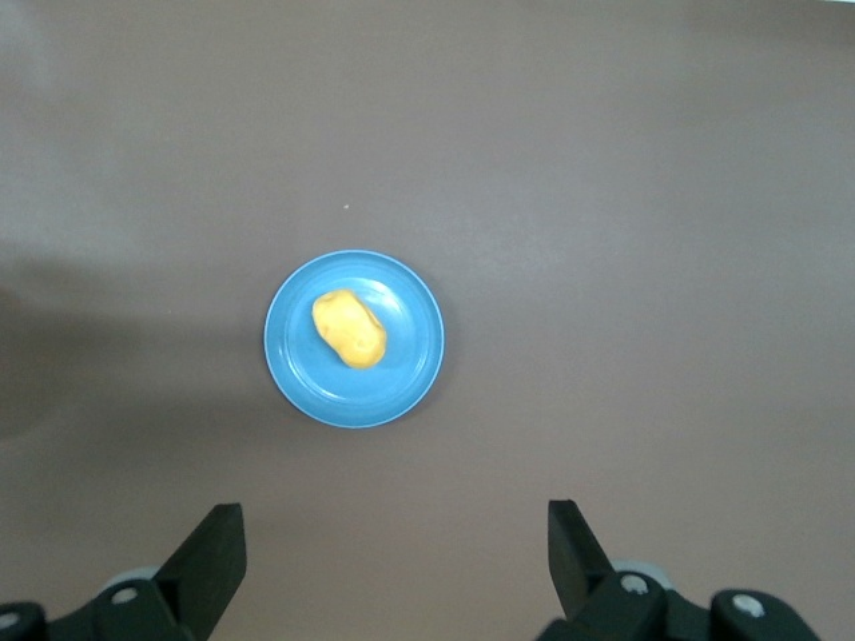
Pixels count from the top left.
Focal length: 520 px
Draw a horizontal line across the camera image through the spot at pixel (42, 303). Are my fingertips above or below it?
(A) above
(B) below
(B)
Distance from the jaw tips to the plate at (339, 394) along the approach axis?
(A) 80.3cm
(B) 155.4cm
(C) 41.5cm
(C)
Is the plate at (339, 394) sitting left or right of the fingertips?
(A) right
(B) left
(B)
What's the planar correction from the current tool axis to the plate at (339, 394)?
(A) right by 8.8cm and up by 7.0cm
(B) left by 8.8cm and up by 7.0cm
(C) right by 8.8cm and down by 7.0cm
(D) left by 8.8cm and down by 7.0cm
(D)
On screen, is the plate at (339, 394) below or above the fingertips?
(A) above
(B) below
(A)
